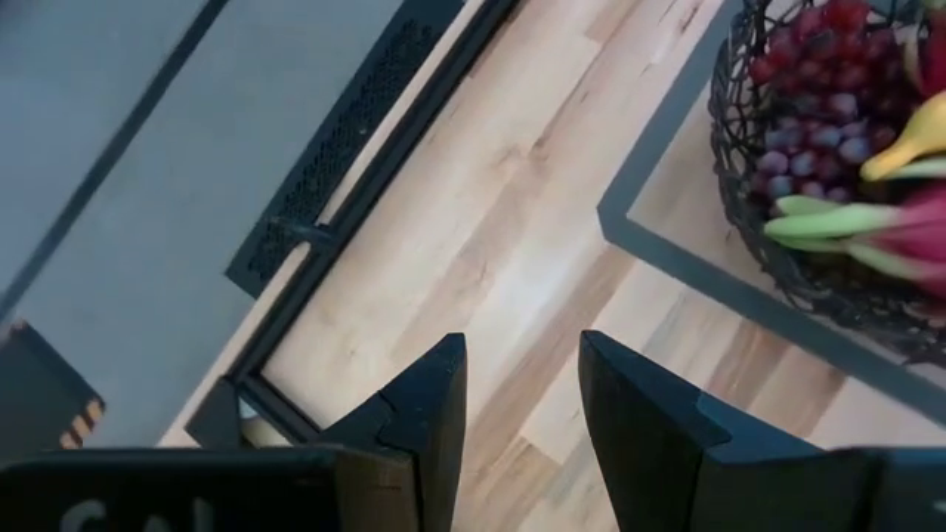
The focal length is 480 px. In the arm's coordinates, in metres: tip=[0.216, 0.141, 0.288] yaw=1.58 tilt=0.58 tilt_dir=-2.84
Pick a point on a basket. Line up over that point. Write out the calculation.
Basket: pixel (878, 294)
Going straight down, the gripper lands at: (559, 365)
Gap right in the picture ≈ 0.240 m
Gap up in the picture ≈ 0.051 m
Picture right, in the arm's axes = (cos(yaw), sin(yaw)) = (cos(1.58), sin(1.58)) = (-0.009, 1.000)
Picture up, in the arm's axes = (-sin(yaw), cos(yaw)) = (-1.000, -0.009)
Move = gap right × picture right + gap up × picture up = 0.240 × (-0.009, 1.000) + 0.051 × (-1.000, -0.009) = (-0.053, 0.240) m
Goal = tip + move = (0.216, 0.141) + (-0.053, 0.240) = (0.163, 0.381) m
Length of the move = √((-0.053)² + 0.240²) = 0.246 m
Lined up already (within 0.02 m)? 0.246 ≥ 0.02, so no
